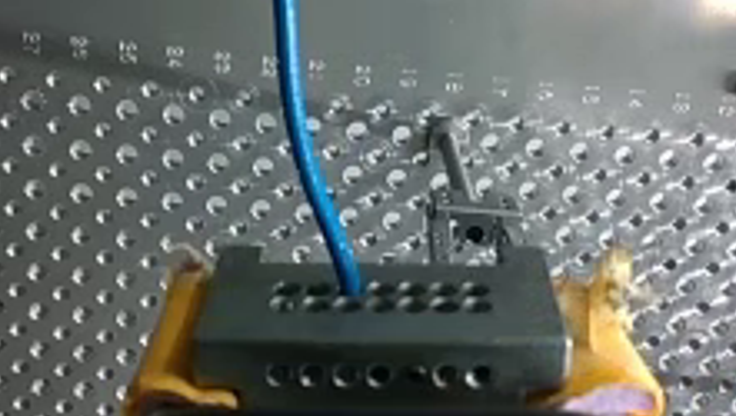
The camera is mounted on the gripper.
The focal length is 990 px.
**I want to know how far the point at column 181, row 188 is from the camera.
A: 4.7 cm
B: 10.0 cm
C: 44.8 cm
D: 21.2 cm**
C: 44.8 cm

**Estimate the camera's range to the point at column 547, row 227.
A: 45.7 cm
B: 25.6 cm**
A: 45.7 cm

**Range to the point at column 144, row 98?
A: 43.5 cm
B: 24.9 cm**
A: 43.5 cm

**how far away is the point at column 531, row 64 from the camera in this shot
A: 85.9 cm
B: 43.1 cm
C: 21.7 cm
D: 10.9 cm**
B: 43.1 cm

**how far the point at column 68, row 1 from the point at column 181, row 188
A: 9.1 cm
B: 4.3 cm**
A: 9.1 cm

**At what distance from the camera does the point at column 414, row 164 appear?
A: 44.6 cm
B: 28.6 cm
C: 18.3 cm**
A: 44.6 cm

